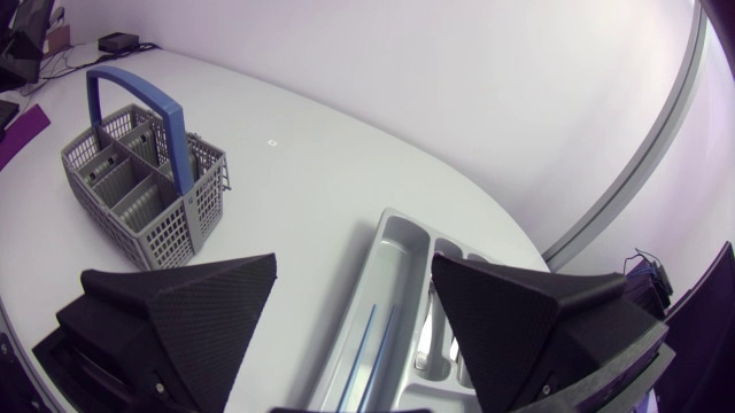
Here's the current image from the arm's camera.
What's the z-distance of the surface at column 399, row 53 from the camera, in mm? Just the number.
600

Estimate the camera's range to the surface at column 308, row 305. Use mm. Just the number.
309

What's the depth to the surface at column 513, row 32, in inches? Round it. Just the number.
19

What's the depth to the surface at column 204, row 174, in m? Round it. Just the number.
0.25

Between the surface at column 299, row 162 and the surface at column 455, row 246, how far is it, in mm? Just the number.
328

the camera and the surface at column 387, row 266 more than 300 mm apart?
yes

